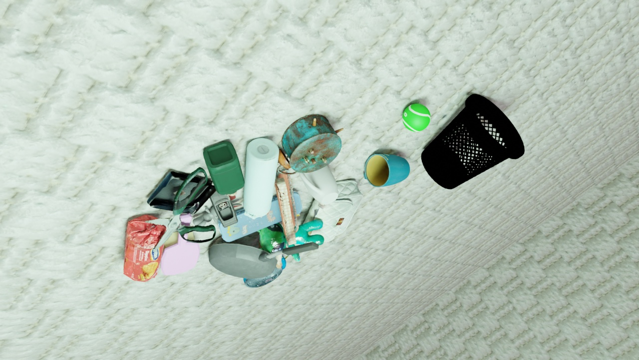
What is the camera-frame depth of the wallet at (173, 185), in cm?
92.8
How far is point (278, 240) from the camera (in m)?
1.14
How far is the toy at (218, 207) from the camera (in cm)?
103.0
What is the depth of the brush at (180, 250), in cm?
104.1
